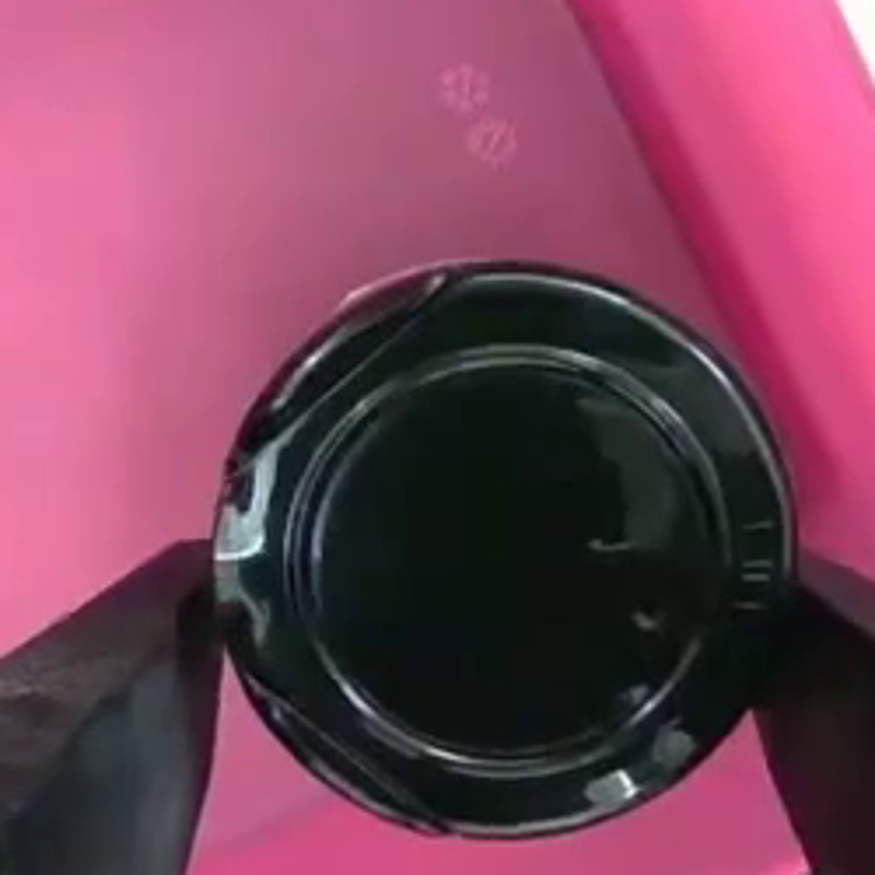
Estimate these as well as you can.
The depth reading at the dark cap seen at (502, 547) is 3.5 inches.
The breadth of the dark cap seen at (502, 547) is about 1.8 inches.
